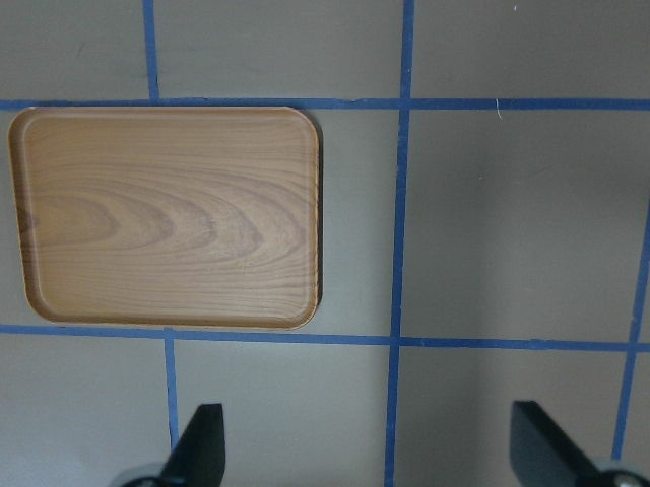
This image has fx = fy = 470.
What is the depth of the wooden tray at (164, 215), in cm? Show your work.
Real size ~ 31.2 cm
Edges: (17, 218), (318, 218)
Size in pixels = 318 - 17 = 301 px
Distance = focal length * real size / size in pixels = 470 * 31.2 / 301 = 48.7 cm
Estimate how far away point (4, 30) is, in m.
0.453
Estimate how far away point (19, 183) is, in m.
0.477
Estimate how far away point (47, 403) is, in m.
0.531
